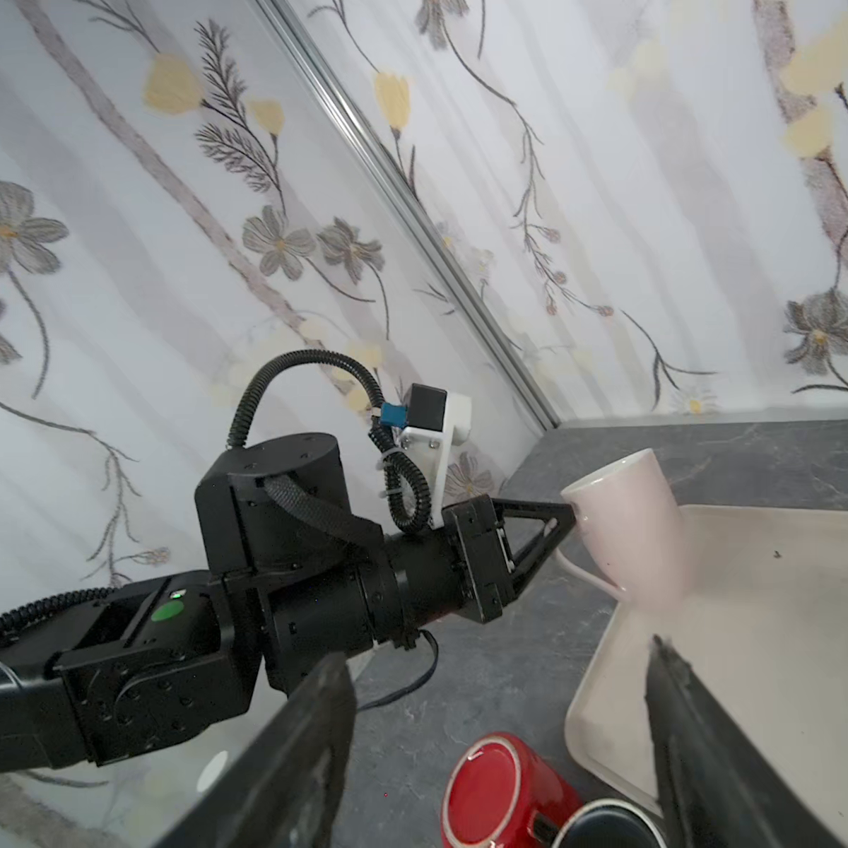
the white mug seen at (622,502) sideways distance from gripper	right 9 cm
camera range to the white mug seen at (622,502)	33 cm
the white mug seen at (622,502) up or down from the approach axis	down
